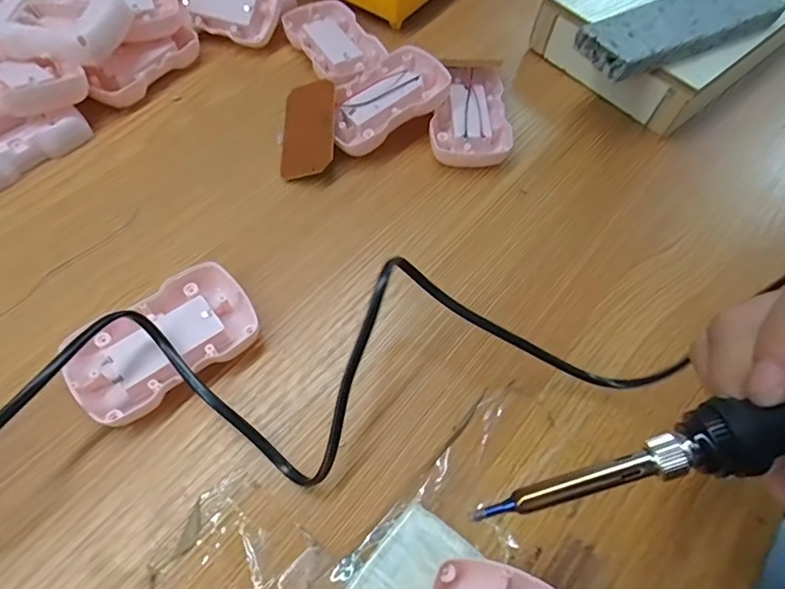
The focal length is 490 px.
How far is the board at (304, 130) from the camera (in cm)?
32.9
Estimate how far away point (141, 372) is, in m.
0.239
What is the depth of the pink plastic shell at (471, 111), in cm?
35.0
